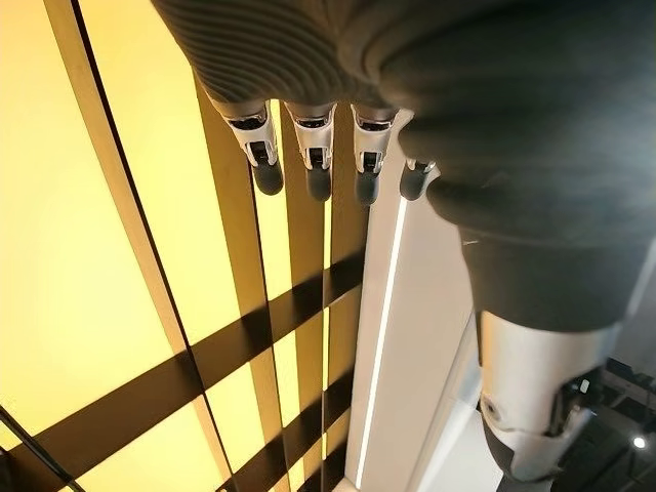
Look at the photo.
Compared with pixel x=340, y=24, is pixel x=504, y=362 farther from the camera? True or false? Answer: true
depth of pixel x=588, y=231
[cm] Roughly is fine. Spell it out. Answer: six centimetres
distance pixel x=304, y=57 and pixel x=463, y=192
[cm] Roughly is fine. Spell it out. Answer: five centimetres
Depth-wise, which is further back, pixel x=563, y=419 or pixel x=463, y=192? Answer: pixel x=563, y=419
